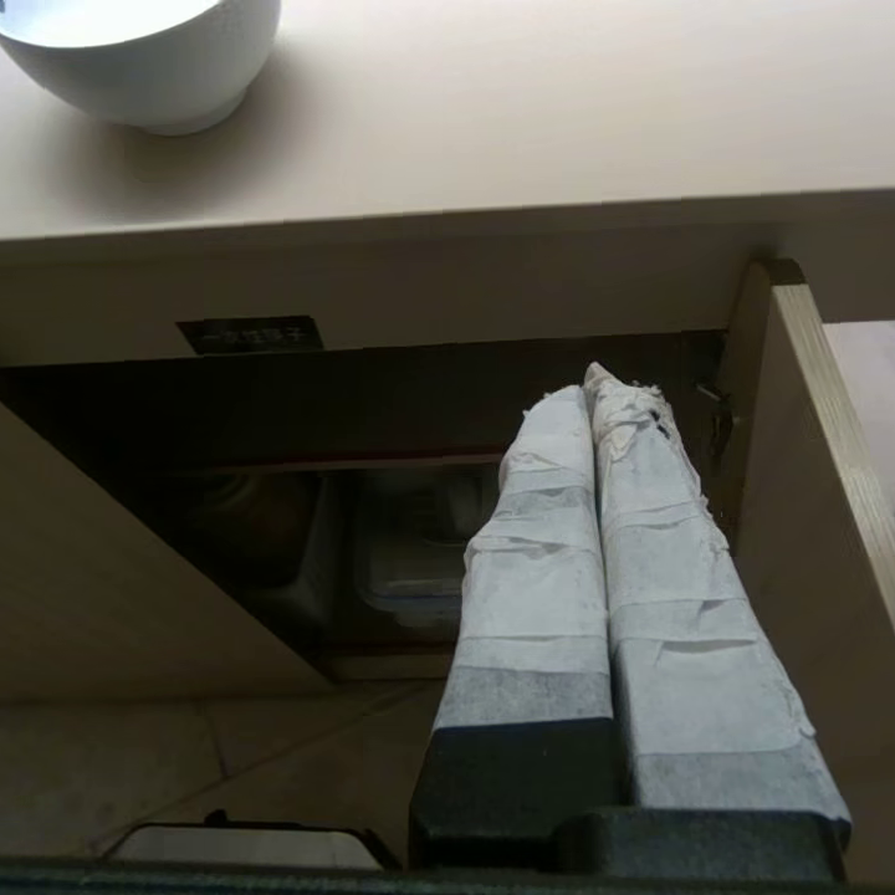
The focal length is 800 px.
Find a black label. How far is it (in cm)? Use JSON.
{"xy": [249, 335], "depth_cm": 38.3}
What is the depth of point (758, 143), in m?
0.312
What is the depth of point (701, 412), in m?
0.450
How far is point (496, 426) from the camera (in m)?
0.712
